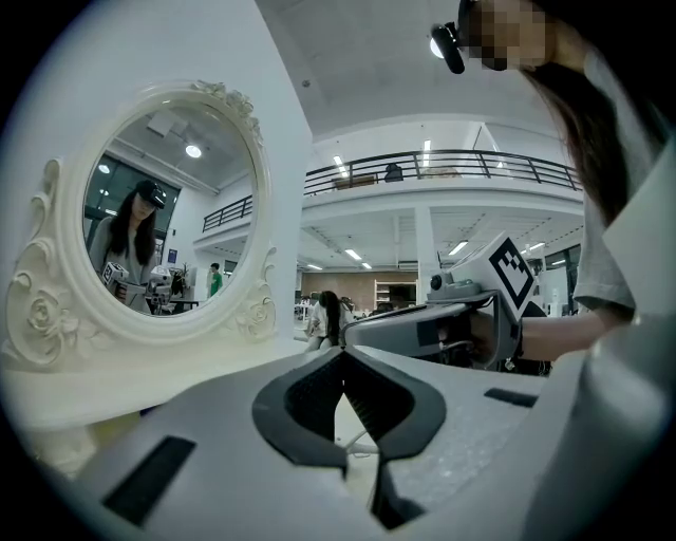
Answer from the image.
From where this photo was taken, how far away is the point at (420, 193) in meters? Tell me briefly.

About 2.3m.

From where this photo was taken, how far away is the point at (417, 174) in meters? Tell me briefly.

About 2.5m.

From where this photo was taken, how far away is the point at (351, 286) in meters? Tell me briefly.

About 5.8m.

